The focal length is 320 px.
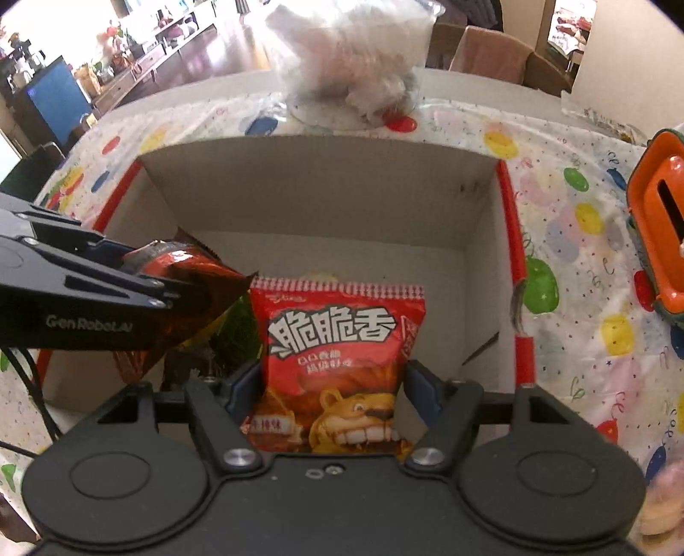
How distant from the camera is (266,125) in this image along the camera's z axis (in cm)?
37.2

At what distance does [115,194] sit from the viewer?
19.5cm

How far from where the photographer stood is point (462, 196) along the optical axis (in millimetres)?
203

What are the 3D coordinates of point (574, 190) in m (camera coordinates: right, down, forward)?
(0.282, -0.119, 0.285)

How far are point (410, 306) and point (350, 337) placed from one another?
0.04 meters

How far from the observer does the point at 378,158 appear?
19.4cm

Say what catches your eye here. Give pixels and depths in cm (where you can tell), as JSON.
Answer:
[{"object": "clear plastic tub", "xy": [354, 64]}, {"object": "open cardboard box", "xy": [321, 192], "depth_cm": 23.1}, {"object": "red snack packet", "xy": [337, 355], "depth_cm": 12.7}]

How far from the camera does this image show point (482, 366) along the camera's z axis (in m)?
0.17

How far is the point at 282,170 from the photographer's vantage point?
217 mm

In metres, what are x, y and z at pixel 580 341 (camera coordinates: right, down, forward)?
(0.206, 0.042, 0.209)

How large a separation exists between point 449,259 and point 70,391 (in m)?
0.32

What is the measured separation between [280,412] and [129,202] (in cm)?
21.0

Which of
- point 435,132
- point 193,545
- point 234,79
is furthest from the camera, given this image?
point 234,79

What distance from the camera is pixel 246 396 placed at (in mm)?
110

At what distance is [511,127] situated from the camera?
0.34m

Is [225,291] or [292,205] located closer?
[225,291]

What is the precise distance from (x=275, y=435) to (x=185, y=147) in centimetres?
21.0

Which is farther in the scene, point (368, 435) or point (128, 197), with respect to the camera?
point (128, 197)
